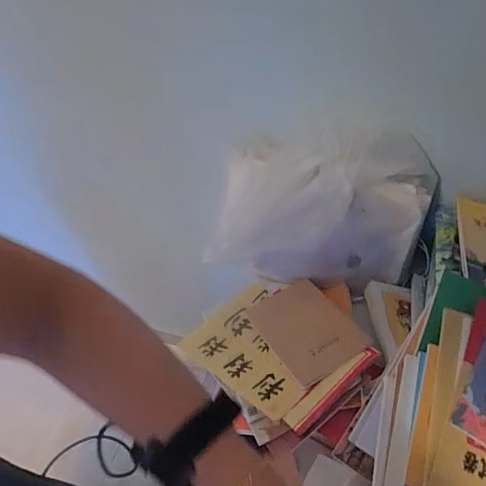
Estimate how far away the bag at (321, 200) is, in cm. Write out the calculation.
Opposite edges: (219, 210), (430, 208)
Real size ≈ 36.6 cm
Size in pixels = √((430 - 219)² + (210 - 208)²) = 211 px
Focal length ≈ 440 px
Depth = focal length · real size / size in pixels = 440 · 36.6 / 211 = 76.3 cm
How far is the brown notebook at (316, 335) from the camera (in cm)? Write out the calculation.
Opposite edges: (279, 290), (338, 369)
Real size ≈ 17.2 cm
Size in pixels = √((338 - 279)² + (369 - 290)²) = 99 px
Depth = focal length · real size / size in pixels = 440 · 17.2 / 99 = 76.4 cm
